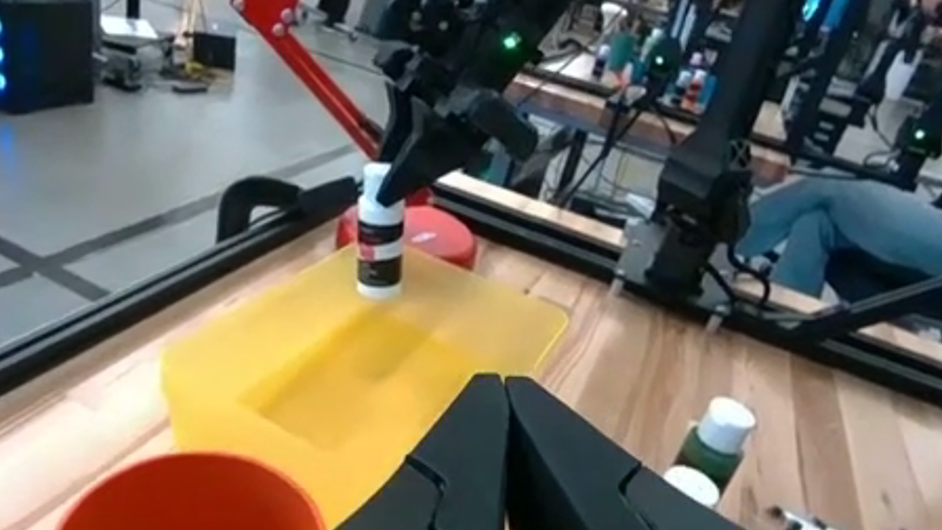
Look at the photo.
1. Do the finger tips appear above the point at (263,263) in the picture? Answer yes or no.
No.
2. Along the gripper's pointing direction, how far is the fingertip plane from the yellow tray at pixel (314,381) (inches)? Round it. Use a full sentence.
Looking down the gripper's axis, the fingertips are behind the yellow tray at pixel (314,381) by 14 inches.
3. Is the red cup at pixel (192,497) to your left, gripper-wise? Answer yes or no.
Yes
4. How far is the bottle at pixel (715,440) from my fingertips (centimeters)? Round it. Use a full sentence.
The gap from the gripper tips to the bottle at pixel (715,440) is around 34 centimeters.
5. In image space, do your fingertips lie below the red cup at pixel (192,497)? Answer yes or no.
No.
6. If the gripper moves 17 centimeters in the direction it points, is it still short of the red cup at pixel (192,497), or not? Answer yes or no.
No
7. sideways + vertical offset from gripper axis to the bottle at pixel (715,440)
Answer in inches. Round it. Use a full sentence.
The sideways and vertical offset from the gripper's axis to the bottle at pixel (715,440) is 6 inches to the right and 6 inches down.
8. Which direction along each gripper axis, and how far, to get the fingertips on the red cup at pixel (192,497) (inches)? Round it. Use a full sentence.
The fingertips will meet the red cup at pixel (192,497) after a gripper-frame move of 4 inches to the left, 4 inches down and 5 inches forward.
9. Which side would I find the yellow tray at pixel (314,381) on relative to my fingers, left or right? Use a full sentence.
Horizontally, the yellow tray at pixel (314,381) is offset from the gripper to the left.
